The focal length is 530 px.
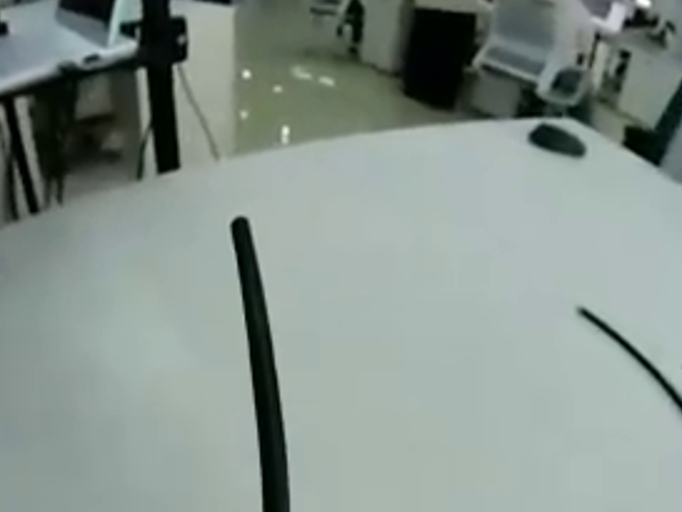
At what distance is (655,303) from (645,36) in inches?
217.58

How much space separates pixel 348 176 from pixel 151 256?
249 millimetres

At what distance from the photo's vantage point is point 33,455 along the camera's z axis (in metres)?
0.246

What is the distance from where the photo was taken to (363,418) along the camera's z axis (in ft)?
0.997

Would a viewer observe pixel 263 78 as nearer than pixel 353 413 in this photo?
No

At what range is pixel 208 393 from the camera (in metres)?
0.305

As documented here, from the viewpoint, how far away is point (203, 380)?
1.023ft

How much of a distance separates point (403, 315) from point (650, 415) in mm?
210

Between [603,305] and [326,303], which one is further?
[603,305]

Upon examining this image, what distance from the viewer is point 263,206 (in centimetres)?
50.6

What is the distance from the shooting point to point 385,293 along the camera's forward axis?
411 mm

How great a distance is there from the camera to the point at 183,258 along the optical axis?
0.418 m

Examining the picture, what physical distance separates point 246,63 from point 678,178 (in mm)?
3740

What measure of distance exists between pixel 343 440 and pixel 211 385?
0.291ft

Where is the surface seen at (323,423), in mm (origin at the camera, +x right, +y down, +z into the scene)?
(-9, 97, 297)

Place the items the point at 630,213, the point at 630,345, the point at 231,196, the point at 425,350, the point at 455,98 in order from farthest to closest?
the point at 455,98 → the point at 630,213 → the point at 231,196 → the point at 630,345 → the point at 425,350

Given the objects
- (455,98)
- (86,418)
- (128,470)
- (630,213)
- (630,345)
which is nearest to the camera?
(128,470)

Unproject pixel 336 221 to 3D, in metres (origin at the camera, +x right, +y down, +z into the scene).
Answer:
(-0.004, -0.033, 0.497)

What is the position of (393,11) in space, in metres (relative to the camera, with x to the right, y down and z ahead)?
(0.451, -1.920, 3.790)

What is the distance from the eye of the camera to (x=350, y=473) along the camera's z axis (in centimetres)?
27.1

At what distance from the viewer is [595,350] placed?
39.6cm

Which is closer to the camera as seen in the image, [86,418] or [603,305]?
[86,418]

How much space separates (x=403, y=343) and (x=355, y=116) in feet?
9.866
